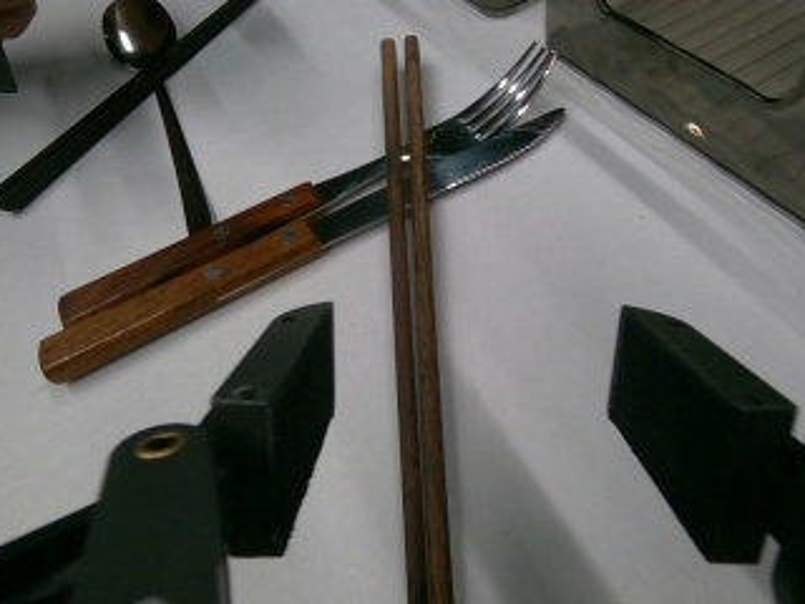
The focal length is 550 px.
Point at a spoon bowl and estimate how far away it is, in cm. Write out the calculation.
Pixel: (137, 31)
Opposite edges: (104, 33), (174, 33)
Size in the image = 174 - 104 = 70 px
True size ~ 3.4 cm
Distance = focal length * true size / size in the image = 550 * 3.4 / 70 = 26.7 cm
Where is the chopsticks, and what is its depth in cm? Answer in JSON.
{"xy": [413, 313], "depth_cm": 17.6}
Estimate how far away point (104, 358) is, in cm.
17.9
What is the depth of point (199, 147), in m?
0.244
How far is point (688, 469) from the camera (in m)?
0.078
